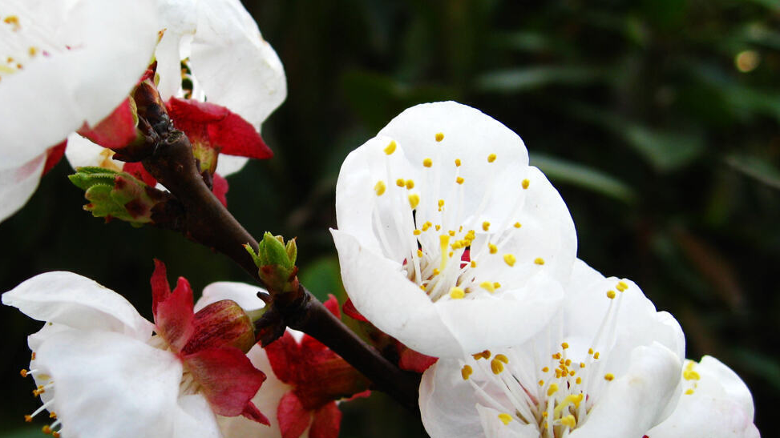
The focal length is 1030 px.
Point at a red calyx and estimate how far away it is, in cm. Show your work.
Position in the image: (208, 346)
Edges: (155, 269), (262, 423)
Size in the image = √((262 - 155)² + (423 - 269)²) = 188 px
Physical size ≈ 1.4 cm
Depth = focal length × physical size / size in the image = 1030 × 1.4 / 188 = 7.7 cm
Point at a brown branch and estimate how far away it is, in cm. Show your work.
Position in the image: (232, 245)
Edges: (150, 154), (418, 410)
Size in the image = √((418 - 150)² + (410 - 154)²) = 371 px
Physical size ≈ 2.7 cm
Depth = focal length × physical size / size in the image = 1030 × 2.7 / 371 = 7.5 cm
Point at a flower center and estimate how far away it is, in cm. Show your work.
Position in the image: (548, 380)
Edges: (495, 407), (613, 340)
Size in the image = √((613 - 495)² + (407 - 340)²) = 136 px
Physical size ≈ 1.1 cm
Depth = focal length × physical size / size in the image = 1030 × 1.1 / 136 = 8.3 cm
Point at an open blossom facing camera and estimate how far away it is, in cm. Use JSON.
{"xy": [2, 66], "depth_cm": 7.5}
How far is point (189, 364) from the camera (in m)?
0.076
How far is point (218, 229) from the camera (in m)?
0.074
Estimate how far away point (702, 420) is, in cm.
8.0
